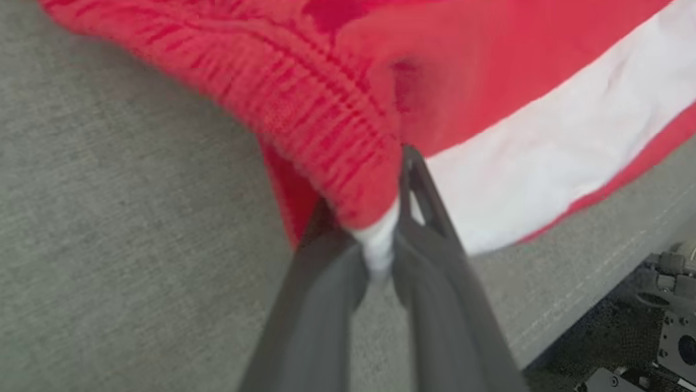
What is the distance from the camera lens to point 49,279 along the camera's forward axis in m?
0.134

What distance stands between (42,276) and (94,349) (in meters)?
0.023

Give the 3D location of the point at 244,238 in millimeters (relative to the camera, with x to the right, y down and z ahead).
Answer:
(-29, 12, 148)

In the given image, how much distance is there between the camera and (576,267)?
0.629 ft

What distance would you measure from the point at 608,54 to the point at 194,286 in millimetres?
168

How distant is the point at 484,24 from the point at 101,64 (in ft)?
0.413

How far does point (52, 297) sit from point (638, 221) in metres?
0.207

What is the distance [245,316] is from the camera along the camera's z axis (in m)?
0.147

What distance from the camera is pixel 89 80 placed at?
14.0 cm

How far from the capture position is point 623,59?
182mm

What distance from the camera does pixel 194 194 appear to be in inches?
5.73

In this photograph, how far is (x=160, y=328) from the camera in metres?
0.141

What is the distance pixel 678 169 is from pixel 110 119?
22.2 centimetres

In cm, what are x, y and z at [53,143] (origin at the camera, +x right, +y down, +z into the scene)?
(-7.7, -1.4, 13.6)

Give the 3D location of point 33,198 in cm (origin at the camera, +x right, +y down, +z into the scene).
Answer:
(-8.0, 0.0, 13.4)

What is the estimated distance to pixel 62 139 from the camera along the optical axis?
0.137m

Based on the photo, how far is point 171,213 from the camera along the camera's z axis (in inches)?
5.66
